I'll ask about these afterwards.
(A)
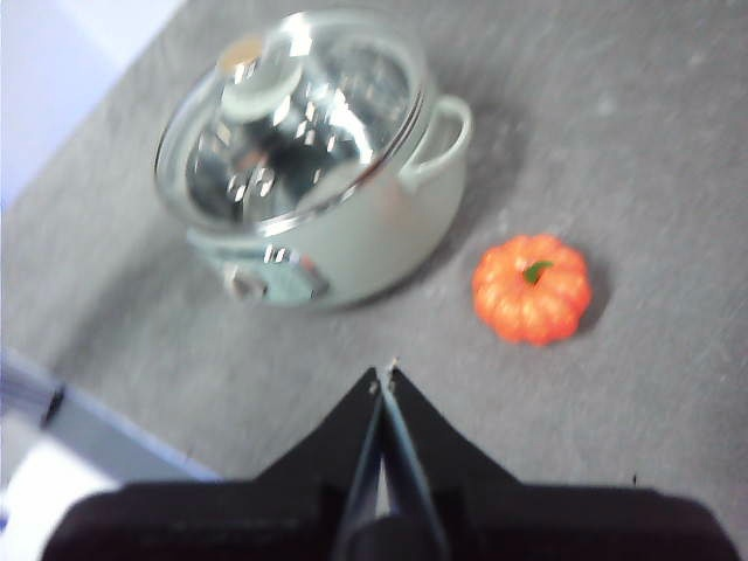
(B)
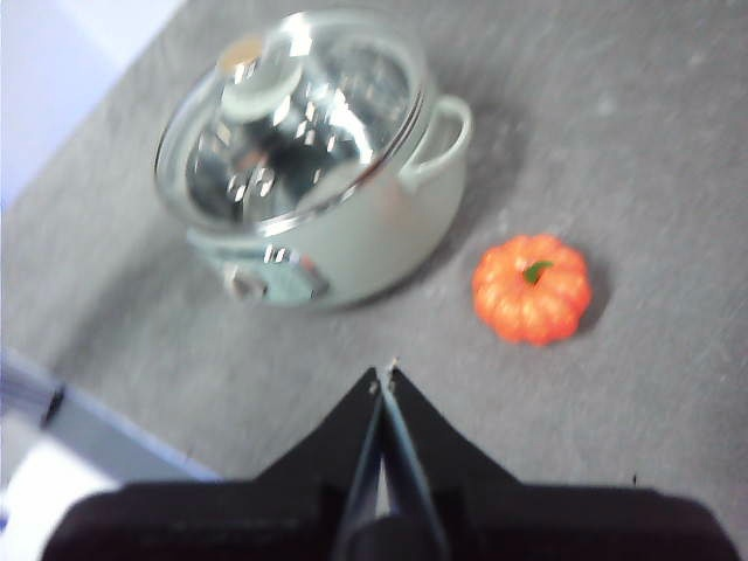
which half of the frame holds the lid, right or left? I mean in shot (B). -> Left
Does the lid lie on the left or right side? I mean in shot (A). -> Left
